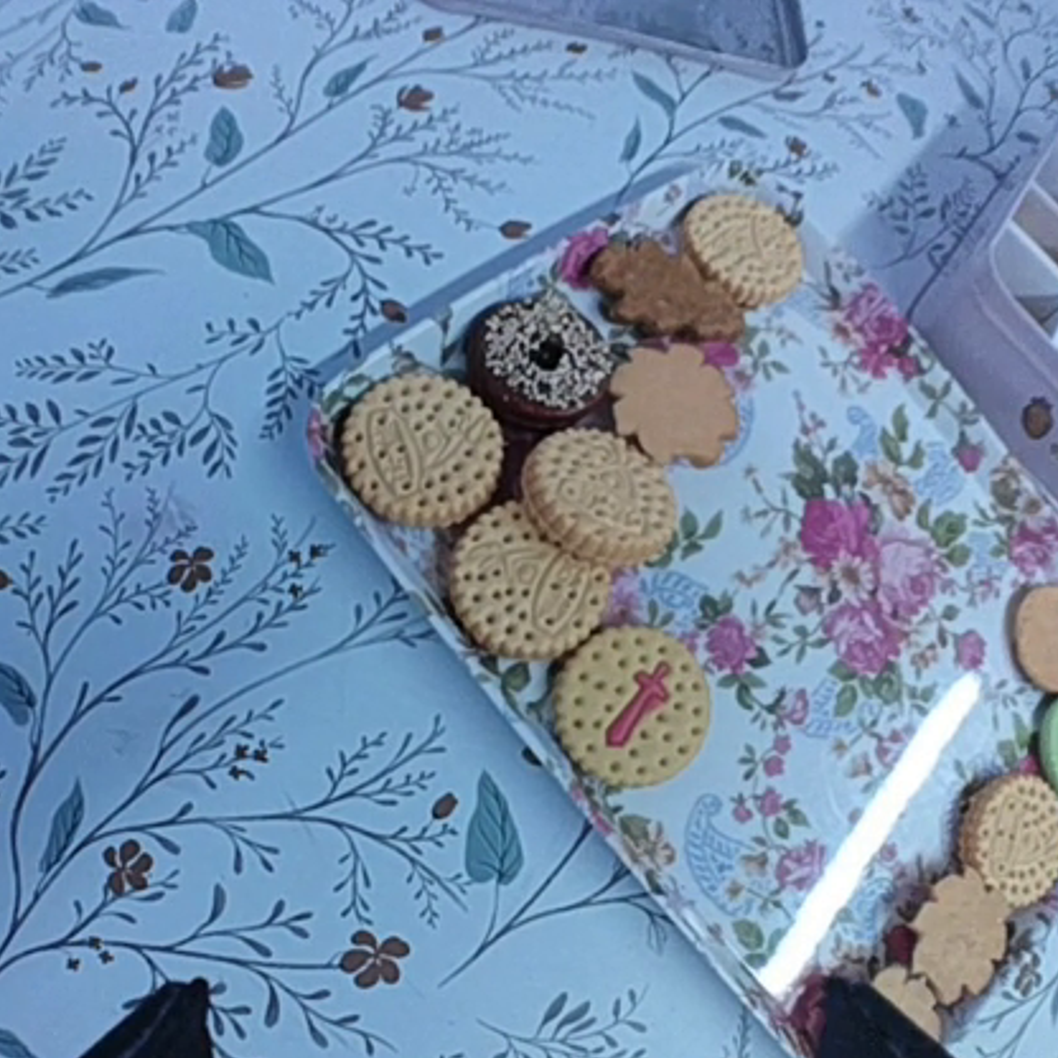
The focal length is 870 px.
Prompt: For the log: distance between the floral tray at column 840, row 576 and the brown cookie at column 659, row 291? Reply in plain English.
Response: The actual distance between the floral tray at column 840, row 576 and the brown cookie at column 659, row 291 is close to 11.5 cm.

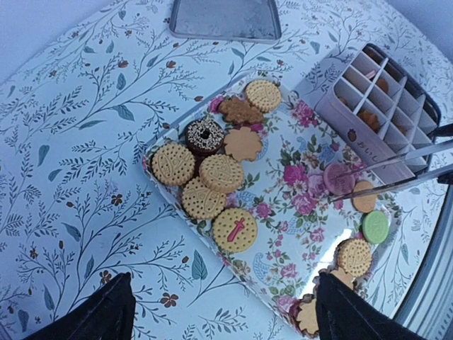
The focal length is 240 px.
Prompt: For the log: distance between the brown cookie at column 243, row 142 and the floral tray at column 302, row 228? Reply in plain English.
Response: The actual distance between the brown cookie at column 243, row 142 and the floral tray at column 302, row 228 is close to 12.1 cm.

